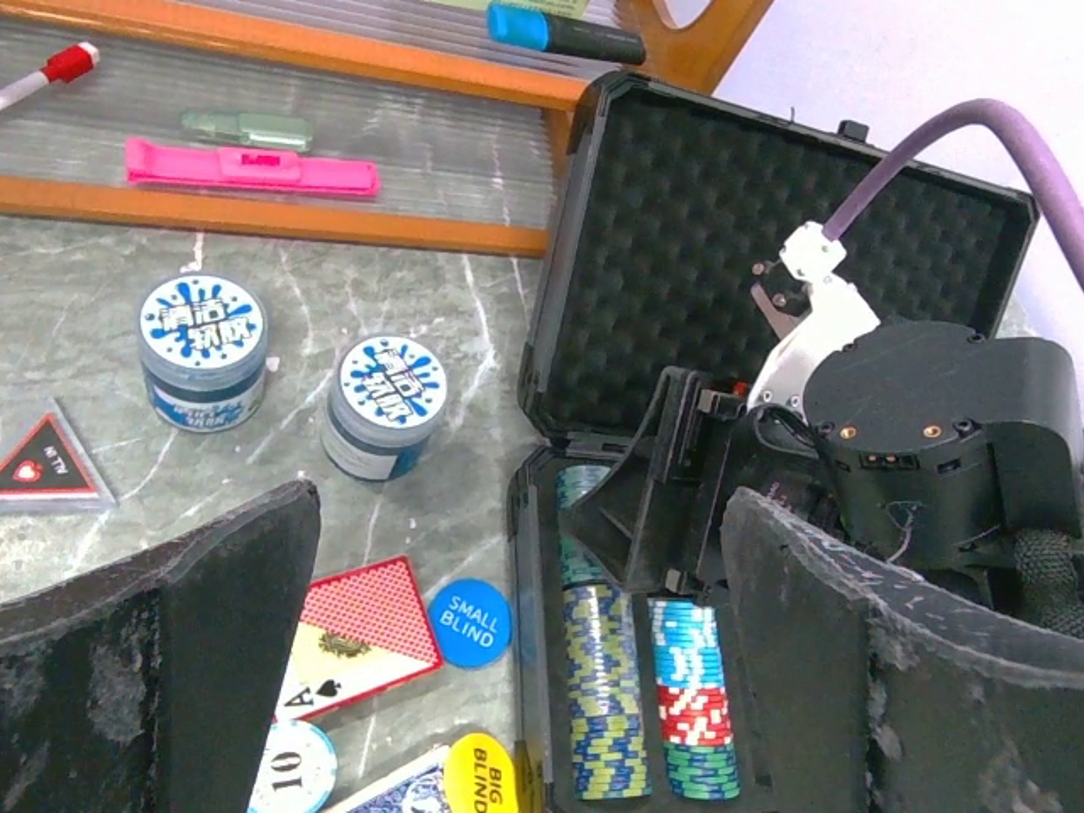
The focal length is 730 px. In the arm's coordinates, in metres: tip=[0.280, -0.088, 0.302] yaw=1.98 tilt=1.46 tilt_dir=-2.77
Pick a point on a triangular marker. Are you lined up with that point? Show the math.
Triangular marker: pixel (43, 478)
Going straight down, the gripper lands at: (335, 719)
Offset right in the picture ~ -0.166 m
Offset up in the picture ~ 0.102 m
Picture right, in the arm's axes = (cos(yaw), sin(yaw)) = (cos(1.98), sin(1.98)) = (-0.398, 0.917)
Picture up, in the arm's axes = (-sin(yaw), cos(yaw)) = (-0.917, -0.398)
Move = offset right * picture right + offset up * picture up = -0.166 * (-0.398, 0.917) + 0.102 * (-0.917, -0.398) = (-0.027, -0.193) m
Goal = tip + move = (0.280, -0.088) + (-0.027, -0.193) = (0.253, -0.281) m
Length of the move = sqrt((-0.027)**2 + (-0.193)**2) = 0.195 m
Lined up (within 0.02 m)? 0.195 >= 0.02, so no
